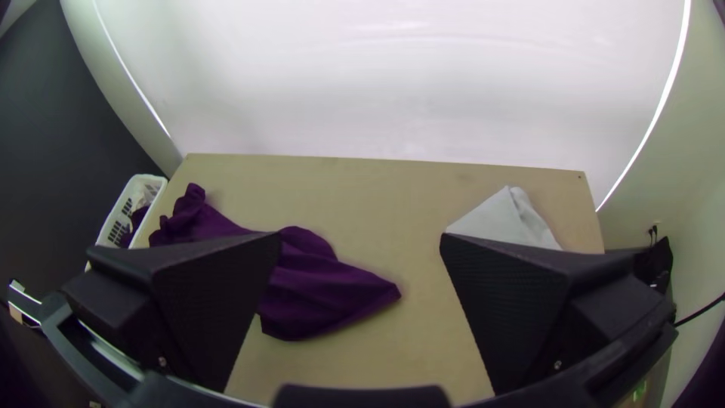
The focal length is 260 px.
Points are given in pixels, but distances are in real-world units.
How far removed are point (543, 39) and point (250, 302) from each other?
0.588 metres

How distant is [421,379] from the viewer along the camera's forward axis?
0.948 ft

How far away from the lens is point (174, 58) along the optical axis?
0.621m

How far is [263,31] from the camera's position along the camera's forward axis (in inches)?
20.37

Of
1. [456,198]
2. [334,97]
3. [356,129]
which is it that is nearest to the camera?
[456,198]

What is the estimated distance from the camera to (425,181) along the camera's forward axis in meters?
0.527

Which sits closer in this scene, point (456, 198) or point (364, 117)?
point (456, 198)

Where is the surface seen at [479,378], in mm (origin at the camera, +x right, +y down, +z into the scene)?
(175, 308, 266)

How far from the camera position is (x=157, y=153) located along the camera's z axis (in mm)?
1265

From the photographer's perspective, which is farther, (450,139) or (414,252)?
(450,139)

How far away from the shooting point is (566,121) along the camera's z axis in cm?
49.1

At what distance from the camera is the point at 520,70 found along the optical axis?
0.445 metres

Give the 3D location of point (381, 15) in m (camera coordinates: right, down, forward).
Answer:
(0.037, -0.311, 0.444)

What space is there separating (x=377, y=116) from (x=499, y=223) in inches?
15.96

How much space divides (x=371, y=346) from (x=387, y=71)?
538 millimetres

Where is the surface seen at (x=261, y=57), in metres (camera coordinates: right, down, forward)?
(-0.257, -0.294, 0.576)

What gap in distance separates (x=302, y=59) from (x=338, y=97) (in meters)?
0.133

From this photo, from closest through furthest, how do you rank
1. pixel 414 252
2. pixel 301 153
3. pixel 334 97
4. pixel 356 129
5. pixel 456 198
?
pixel 414 252
pixel 456 198
pixel 334 97
pixel 356 129
pixel 301 153

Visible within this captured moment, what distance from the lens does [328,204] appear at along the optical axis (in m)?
0.537

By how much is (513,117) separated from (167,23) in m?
1.004

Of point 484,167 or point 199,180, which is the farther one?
point 199,180

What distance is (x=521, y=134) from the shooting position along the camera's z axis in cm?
56.5

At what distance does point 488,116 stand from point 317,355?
2.004 feet
